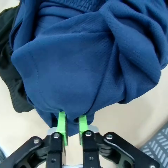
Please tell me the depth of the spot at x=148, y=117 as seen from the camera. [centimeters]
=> 20.9 cm
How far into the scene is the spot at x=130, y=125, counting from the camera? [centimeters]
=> 21.3 cm
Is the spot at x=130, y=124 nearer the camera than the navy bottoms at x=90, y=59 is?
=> no
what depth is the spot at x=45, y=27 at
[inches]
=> 5.0 in
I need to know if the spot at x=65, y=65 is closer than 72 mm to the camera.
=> no
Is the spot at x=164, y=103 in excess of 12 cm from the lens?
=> yes
